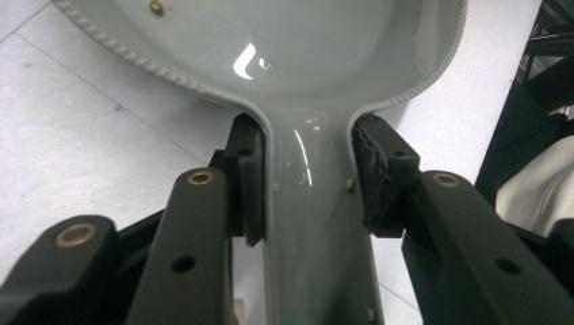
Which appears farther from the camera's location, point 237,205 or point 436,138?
point 436,138

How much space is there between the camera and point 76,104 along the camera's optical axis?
0.105 metres

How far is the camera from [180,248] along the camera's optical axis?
5.5cm

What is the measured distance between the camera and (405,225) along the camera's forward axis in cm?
8.1

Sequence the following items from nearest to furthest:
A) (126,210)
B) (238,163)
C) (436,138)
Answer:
1. (238,163)
2. (126,210)
3. (436,138)

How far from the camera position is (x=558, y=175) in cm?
25.8

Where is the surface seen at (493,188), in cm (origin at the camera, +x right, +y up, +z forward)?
(19.8, -2.6, 27.7)

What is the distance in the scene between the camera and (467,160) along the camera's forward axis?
0.514 feet

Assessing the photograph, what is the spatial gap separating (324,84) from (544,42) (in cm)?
67.4

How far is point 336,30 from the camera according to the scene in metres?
0.135

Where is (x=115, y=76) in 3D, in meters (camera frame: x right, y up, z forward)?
(-0.065, 0.033, 0.111)

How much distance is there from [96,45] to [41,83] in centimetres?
2.3

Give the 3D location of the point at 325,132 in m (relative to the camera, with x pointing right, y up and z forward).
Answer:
(0.013, 0.010, 0.094)

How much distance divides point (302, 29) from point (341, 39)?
0.019m

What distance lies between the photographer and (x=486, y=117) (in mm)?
167

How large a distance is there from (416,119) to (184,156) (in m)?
0.115

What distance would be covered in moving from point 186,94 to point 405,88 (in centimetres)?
8.6

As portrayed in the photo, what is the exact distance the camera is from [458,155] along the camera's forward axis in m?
0.155

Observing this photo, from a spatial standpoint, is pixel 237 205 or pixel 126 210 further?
pixel 126 210

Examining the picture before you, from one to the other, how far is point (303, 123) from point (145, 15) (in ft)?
0.229

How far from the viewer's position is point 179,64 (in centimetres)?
10.4

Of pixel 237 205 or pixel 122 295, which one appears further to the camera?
pixel 237 205

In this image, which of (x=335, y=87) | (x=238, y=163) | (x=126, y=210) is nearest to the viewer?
(x=238, y=163)
